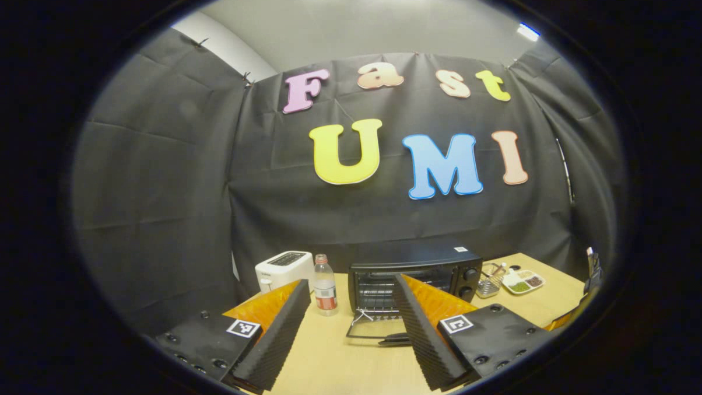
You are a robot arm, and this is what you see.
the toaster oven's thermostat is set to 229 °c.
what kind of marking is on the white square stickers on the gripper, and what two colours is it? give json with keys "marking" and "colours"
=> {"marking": "square fiducial tag", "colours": ["black", "white"]}
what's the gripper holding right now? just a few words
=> nothing, it's empty
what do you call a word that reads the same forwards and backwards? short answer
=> a palindrome
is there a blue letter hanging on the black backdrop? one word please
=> yes
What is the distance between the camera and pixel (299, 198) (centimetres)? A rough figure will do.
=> about 85 cm
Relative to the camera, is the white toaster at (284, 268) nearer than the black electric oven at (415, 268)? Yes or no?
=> no
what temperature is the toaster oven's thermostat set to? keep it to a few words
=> 229 °c
